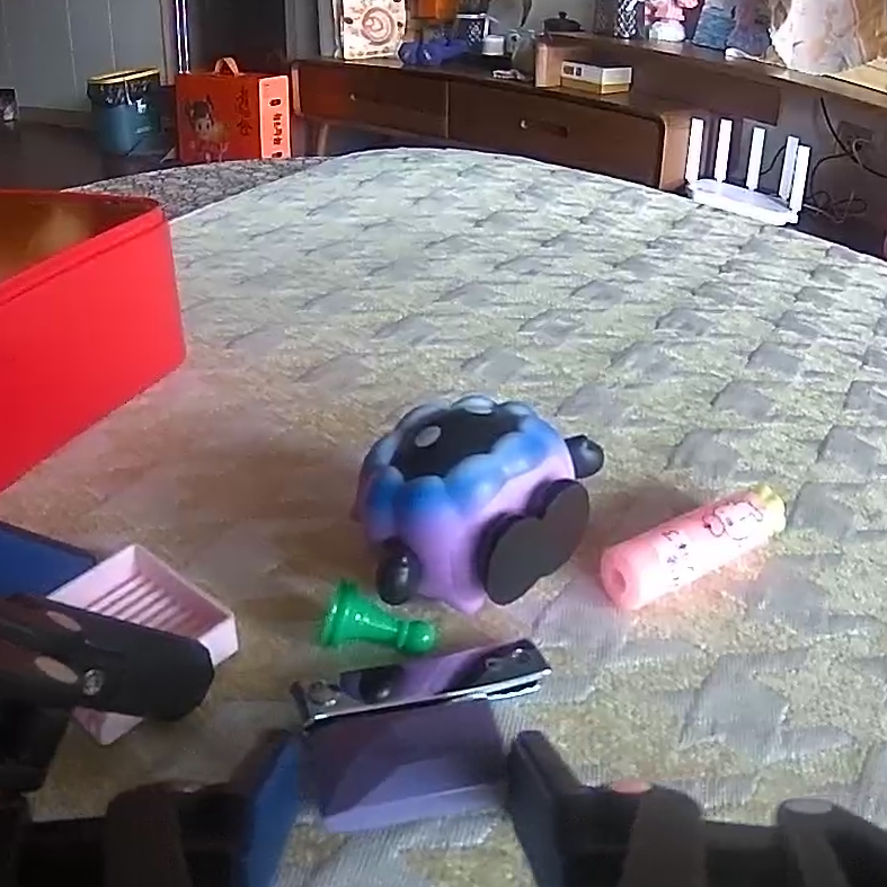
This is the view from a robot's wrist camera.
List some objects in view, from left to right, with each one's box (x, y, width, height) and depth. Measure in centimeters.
orange bag: [176, 57, 115, 106]; 216.4 cm
silver nail clipper: [291, 640, 260, 88]; 18.6 cm
green plastic pawn: [318, 579, 119, 76]; 19.1 cm
purple and blue toy: [354, 396, 250, 218]; 17.6 cm
pink tube: [600, 484, 186, 126]; 20.2 cm

